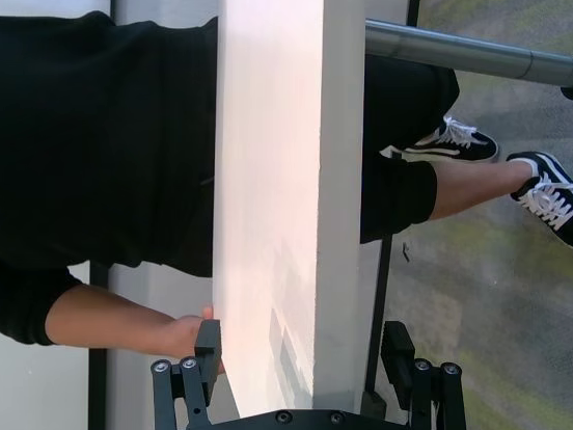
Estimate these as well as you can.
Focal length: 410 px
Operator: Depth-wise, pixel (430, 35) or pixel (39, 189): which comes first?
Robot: Pixel (430, 35)
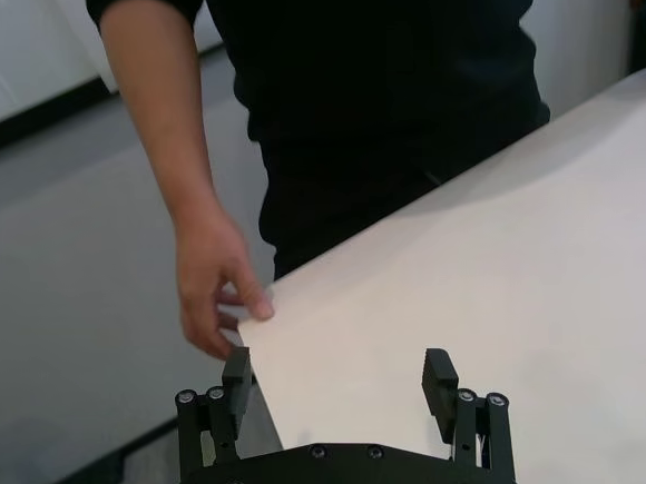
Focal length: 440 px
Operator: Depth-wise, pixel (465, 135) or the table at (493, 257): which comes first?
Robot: The table at (493, 257)
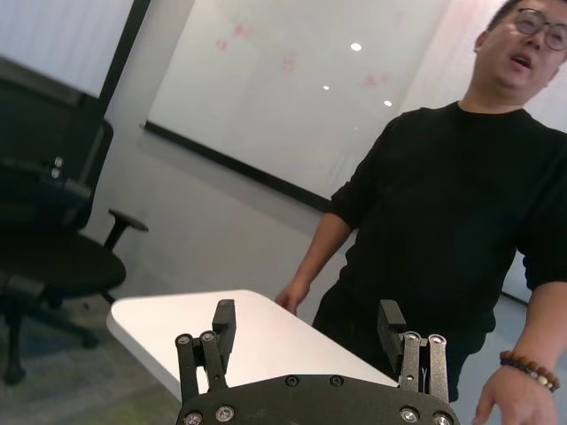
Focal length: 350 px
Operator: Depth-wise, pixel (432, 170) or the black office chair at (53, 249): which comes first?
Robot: Pixel (432, 170)
